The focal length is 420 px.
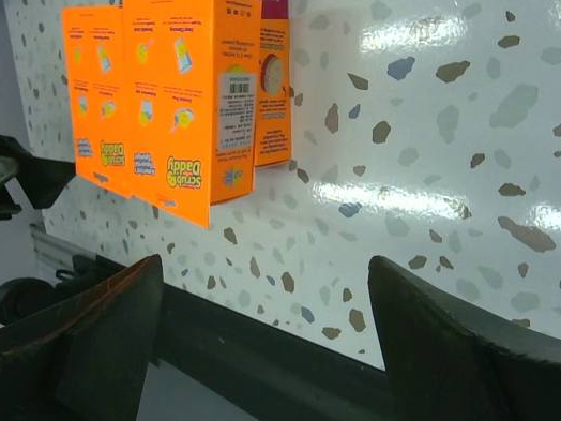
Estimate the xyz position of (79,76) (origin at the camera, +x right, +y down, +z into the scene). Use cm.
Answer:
(-17.7, -11.8, 36.6)

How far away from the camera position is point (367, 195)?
0.986 feet

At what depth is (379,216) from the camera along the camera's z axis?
29.7 cm

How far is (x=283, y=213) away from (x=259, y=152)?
0.071 metres

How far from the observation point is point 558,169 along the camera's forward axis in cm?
22.3

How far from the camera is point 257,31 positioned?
27.1 centimetres

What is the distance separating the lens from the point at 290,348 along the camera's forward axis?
1.253 ft

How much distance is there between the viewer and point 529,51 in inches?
8.66

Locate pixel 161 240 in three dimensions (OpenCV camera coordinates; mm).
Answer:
(-141, 35, 494)

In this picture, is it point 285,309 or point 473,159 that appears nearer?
point 473,159

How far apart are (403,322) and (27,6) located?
0.723 meters

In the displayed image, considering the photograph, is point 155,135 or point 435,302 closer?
point 435,302

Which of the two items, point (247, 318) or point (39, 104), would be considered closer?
point (247, 318)

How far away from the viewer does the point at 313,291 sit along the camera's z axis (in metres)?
0.353

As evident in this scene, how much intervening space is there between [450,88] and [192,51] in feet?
0.517

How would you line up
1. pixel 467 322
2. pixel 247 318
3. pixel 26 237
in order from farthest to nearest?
pixel 26 237
pixel 247 318
pixel 467 322

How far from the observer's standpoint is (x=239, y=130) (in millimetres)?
282

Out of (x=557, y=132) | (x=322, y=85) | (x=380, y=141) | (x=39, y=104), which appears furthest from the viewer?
(x=39, y=104)

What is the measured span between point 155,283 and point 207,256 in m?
0.308

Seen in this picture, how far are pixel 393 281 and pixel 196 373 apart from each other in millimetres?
432

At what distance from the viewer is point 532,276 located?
241 millimetres

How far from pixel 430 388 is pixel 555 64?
0.196 metres

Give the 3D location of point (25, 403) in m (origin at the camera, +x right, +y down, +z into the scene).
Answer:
(-0.039, 0.030, 0.063)
